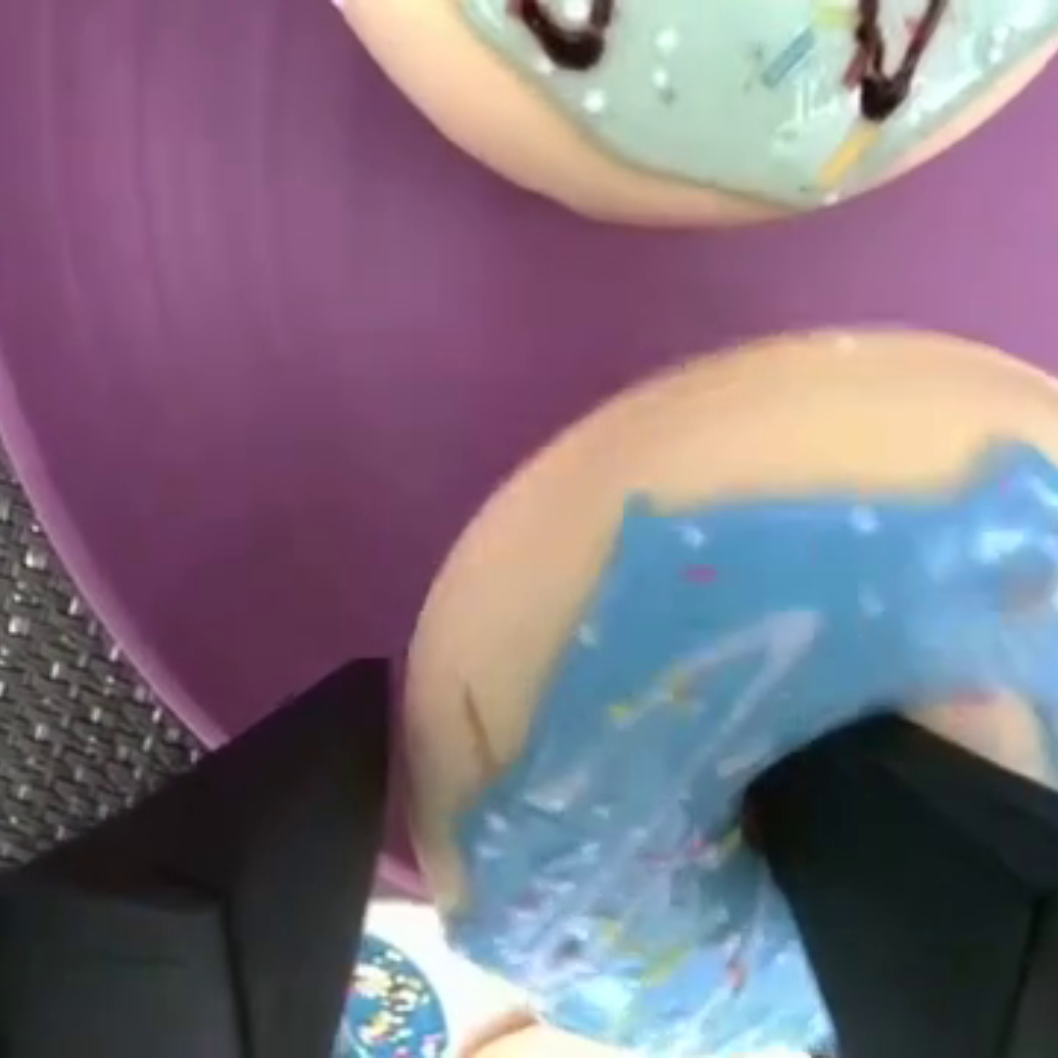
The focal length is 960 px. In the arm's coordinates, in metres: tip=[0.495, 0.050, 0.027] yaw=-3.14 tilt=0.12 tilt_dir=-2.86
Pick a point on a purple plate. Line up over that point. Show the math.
Purple plate: at (289, 321)
Spot straight below the gripper: (576, 704)
Error right in the picture ~ -0.031 m
Error up in the picture ~ 0.042 m
Picture right, in the arm's axes = (cos(yaw), sin(yaw)) = (cos(-3.14), sin(-3.14)) = (-1.000, -0.002)
Picture up, in the arm's axes = (-sin(yaw), cos(yaw)) = (0.002, -1.000)
Move = error right * picture right + error up * picture up = -0.031 * (-1.000, -0.002) + 0.042 * (0.002, -1.000) = (0.031, -0.042) m
New position = tip + move = (0.495, 0.050) + (0.031, -0.042) = (0.526, 0.008) m
Distance to move = sqrt(0.031**2 + (-0.042)**2) = 0.052 m
Already lined up (within 0.02 m)? 0.052 >= 0.02, so no
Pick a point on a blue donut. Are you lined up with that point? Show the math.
Blue donut: at (786, 612)
Spot straight below the gripper: (576, 704)
Error right in the picture ~ 0.010 m
Error up in the picture ~ 0.024 m
Picture right, in the arm's axes = (cos(yaw), sin(yaw)) = (cos(-3.14), sin(-3.14)) = (-1.000, -0.002)
Picture up, in the arm's axes = (-sin(yaw), cos(yaw)) = (0.002, -1.000)
Move = error right * picture right + error up * picture up = 0.010 * (-1.000, -0.002) + 0.024 * (0.002, -1.000) = (-0.010, -0.024) m
New position = tip + move = (0.495, 0.050) + (-0.010, -0.024) = (0.485, 0.026) m
Distance to move = sqrt((-0.010)**2 + (-0.024)**2) = 0.026 m
Lined up (within 0.02 m)? 0.026 >= 0.02, so no
